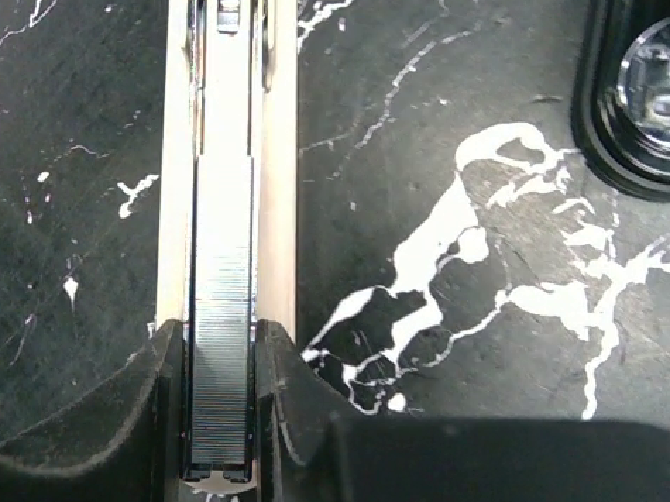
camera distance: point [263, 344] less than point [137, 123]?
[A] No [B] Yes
[B]
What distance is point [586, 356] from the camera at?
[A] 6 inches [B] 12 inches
[A]
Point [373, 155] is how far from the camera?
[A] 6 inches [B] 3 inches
[A]
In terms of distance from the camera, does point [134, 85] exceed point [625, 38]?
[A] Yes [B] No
[A]
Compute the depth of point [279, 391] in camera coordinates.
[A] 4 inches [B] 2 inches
[A]
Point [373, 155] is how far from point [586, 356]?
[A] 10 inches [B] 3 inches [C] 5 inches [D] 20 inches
[B]
